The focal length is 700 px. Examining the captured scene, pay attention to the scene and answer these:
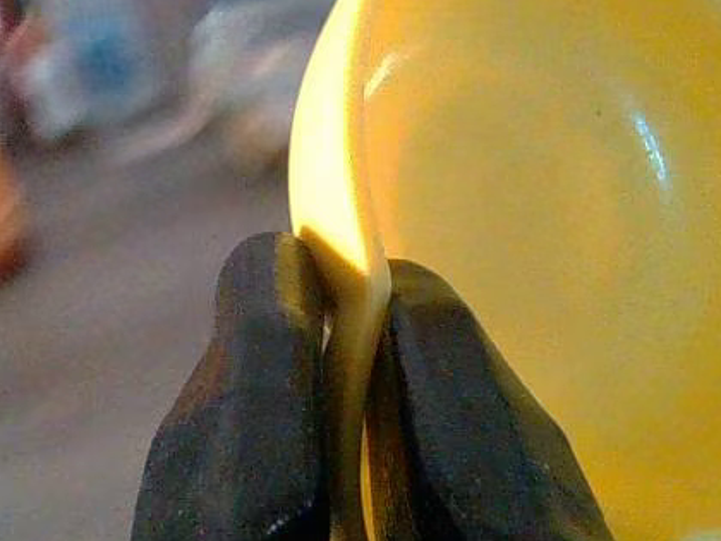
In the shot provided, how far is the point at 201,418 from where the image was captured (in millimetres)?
63

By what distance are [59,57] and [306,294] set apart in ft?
1.309

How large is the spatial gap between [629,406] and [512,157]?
5.8 cm

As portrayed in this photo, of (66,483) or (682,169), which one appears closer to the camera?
(682,169)

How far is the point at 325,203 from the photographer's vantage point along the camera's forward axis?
0.085 meters

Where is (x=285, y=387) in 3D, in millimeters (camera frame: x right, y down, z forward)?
(-7, 11, 65)

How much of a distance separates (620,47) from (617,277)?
51 mm

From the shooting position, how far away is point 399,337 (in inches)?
2.89

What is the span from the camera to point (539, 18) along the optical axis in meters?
0.150

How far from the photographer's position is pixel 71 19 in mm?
399

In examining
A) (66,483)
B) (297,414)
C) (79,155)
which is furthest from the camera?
(79,155)

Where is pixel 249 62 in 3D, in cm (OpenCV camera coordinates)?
(-5.9, -11.0, 36.0)

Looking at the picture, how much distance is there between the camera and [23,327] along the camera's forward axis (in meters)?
0.303

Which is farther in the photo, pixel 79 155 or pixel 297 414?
pixel 79 155

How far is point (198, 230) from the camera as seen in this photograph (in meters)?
0.346

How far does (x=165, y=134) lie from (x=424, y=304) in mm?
381

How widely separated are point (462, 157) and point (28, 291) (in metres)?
0.253

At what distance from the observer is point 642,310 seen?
15.8 centimetres

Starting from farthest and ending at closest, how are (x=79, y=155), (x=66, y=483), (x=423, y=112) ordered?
(x=79, y=155), (x=66, y=483), (x=423, y=112)

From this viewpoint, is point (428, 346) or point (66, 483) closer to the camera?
point (428, 346)

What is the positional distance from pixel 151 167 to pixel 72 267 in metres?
0.090

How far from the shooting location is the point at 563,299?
15.7 centimetres

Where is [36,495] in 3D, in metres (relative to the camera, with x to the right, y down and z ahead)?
(-0.111, 0.077, 0.233)
